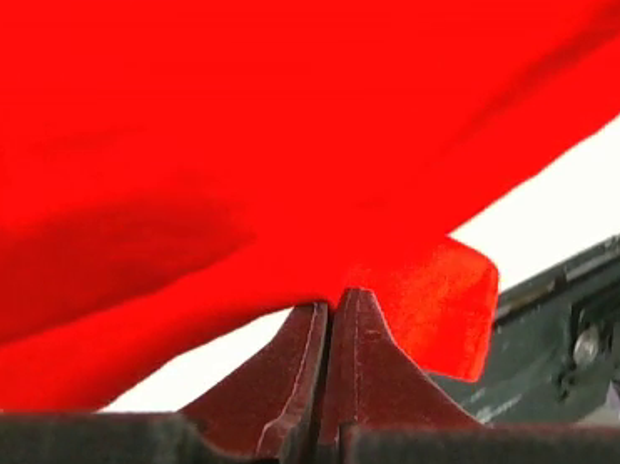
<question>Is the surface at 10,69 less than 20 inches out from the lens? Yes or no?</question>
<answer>Yes</answer>
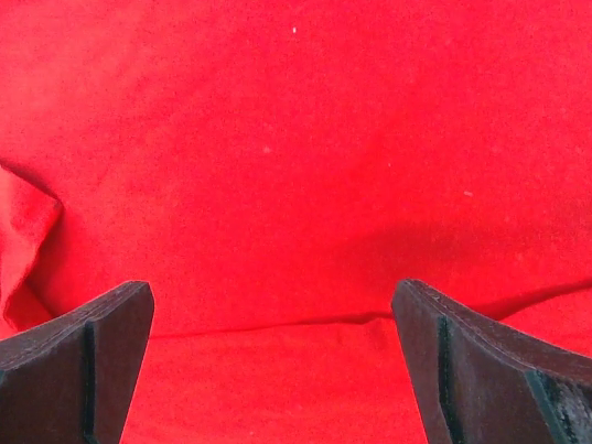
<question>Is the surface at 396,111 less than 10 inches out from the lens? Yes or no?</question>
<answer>Yes</answer>
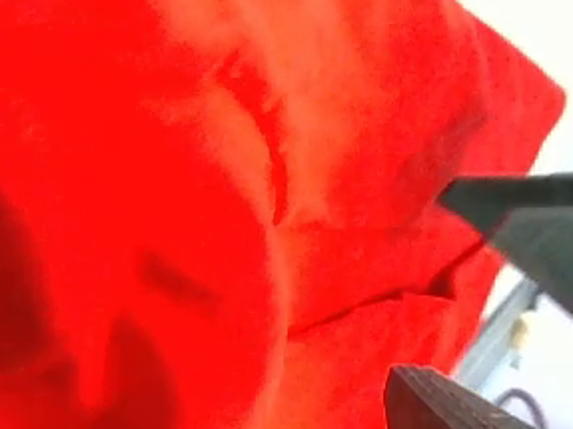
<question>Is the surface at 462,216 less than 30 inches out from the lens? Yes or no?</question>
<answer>Yes</answer>
